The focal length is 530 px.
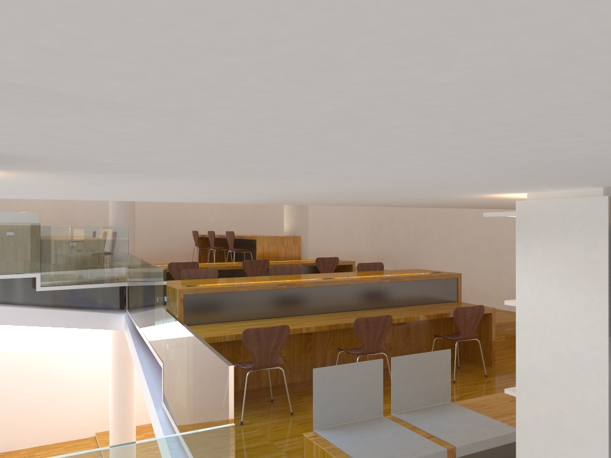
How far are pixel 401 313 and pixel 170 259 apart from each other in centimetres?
718

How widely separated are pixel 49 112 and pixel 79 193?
1437mm

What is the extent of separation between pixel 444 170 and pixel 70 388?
10.8 metres

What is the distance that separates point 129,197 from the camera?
2.13 m

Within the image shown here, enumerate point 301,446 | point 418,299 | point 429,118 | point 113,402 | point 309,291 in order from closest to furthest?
point 429,118
point 301,446
point 309,291
point 418,299
point 113,402

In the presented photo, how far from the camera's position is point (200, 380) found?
10.2ft

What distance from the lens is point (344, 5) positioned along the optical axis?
0.98 feet

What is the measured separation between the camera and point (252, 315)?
187 inches

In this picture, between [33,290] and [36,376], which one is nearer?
[33,290]

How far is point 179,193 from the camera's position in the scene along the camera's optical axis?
1.91m

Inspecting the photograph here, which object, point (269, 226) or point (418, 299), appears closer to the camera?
point (418, 299)

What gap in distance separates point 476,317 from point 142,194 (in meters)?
3.87

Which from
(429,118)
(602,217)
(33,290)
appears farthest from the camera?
(33,290)

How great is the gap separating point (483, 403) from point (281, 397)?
1791 mm

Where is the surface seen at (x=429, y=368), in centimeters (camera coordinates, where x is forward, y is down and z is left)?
(322, 85, -75)

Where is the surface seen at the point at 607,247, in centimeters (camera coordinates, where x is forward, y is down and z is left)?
(163, 6, -92)

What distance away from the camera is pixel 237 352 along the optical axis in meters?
4.64

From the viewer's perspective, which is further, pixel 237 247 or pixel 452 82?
pixel 237 247

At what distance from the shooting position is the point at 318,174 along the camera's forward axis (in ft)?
4.06

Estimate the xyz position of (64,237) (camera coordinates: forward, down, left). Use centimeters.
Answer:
(684, 11, 311)

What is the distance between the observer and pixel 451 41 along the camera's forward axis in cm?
36

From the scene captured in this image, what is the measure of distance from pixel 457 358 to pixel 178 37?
5.45 metres

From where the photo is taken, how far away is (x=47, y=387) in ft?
33.1
